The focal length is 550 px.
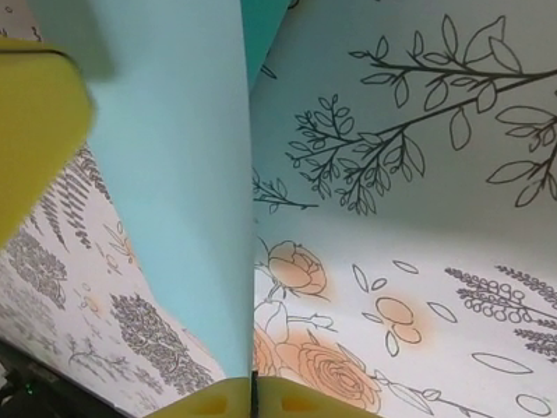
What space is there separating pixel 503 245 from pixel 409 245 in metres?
0.02

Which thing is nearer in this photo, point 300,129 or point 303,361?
point 300,129

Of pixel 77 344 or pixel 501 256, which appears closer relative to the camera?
pixel 501 256

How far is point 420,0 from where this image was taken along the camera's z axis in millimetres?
78

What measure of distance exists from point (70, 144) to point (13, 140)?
1.2 centimetres

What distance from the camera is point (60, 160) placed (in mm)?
97

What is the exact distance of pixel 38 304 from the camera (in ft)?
1.02

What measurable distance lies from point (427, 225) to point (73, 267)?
18.0 centimetres

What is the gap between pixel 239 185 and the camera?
105mm

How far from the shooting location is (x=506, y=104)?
8.0 centimetres

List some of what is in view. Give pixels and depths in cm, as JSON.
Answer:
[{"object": "turquoise paper", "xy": [173, 13], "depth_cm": 10.0}]

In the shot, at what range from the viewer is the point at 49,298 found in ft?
0.95

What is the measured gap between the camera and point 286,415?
0.08m

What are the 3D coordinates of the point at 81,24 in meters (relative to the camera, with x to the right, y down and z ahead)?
(-0.046, -0.043, 0.124)

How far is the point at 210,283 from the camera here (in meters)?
0.14

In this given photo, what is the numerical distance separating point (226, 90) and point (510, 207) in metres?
0.05

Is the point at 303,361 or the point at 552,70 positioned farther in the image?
the point at 303,361

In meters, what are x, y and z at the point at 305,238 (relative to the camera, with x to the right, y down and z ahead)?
(0.006, 0.007, 0.126)
